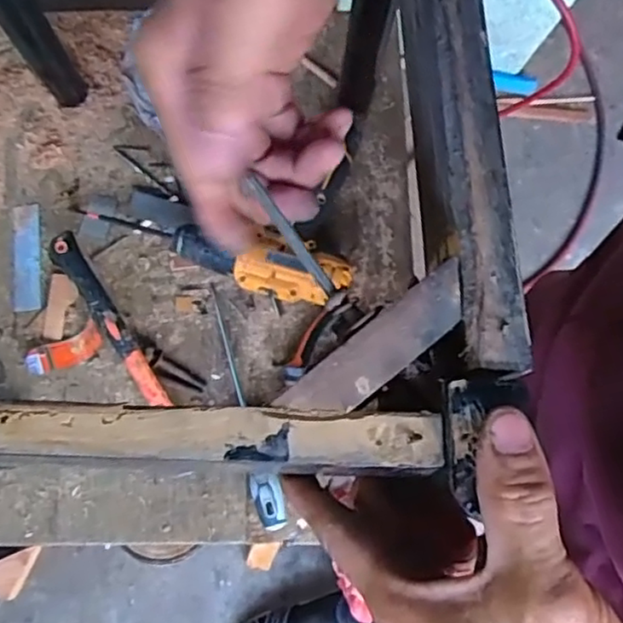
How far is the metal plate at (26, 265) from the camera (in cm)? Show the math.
Endpoints: (27, 204), (27, 313)
Physical size ≈ 12.0 cm
Size in the image = 313 - 204 = 109 px
Focal length ≈ 650 px
Depth = focal length · physical size / size in the image = 650 · 12.0 / 109 = 71.6 cm
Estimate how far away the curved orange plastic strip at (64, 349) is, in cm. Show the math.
Endpoints: (28, 371), (101, 334)
Physical size ≈ 8.6 cm
Size in the image = √((101 - 28)² + (371 - 334)²) = 82 px
Depth = focal length · physical size / size in the image = 650 · 8.6 / 82 = 68.2 cm
